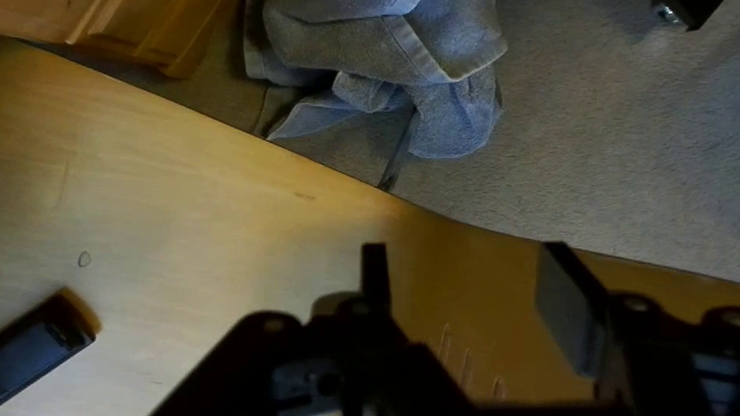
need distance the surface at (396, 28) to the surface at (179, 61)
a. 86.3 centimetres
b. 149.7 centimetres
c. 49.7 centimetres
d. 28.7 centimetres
d
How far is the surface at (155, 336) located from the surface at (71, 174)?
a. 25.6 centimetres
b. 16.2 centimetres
b
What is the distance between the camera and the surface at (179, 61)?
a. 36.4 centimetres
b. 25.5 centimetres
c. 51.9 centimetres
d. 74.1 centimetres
d
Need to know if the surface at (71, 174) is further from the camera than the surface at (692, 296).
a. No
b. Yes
b
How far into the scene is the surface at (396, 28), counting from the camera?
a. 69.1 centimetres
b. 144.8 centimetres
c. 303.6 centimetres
a
